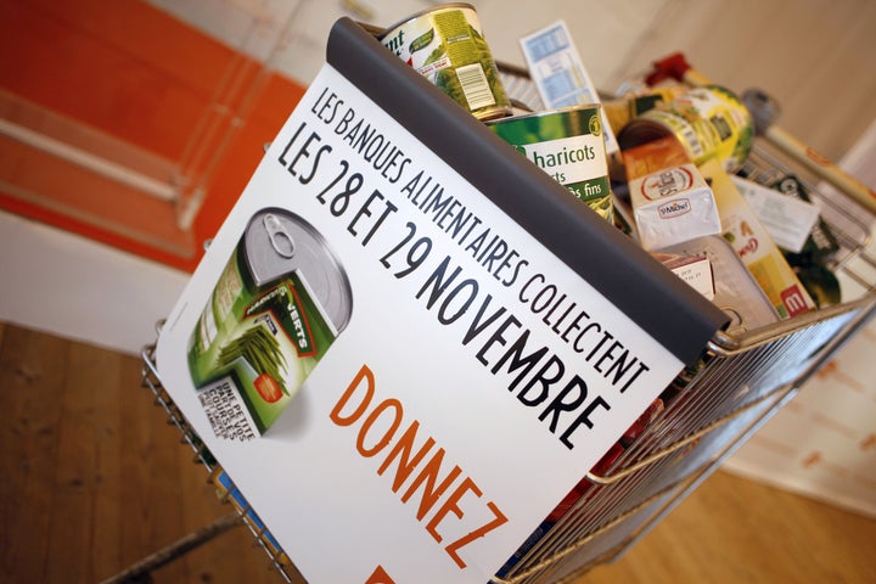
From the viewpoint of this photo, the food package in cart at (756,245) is 101.0 centimetres away.
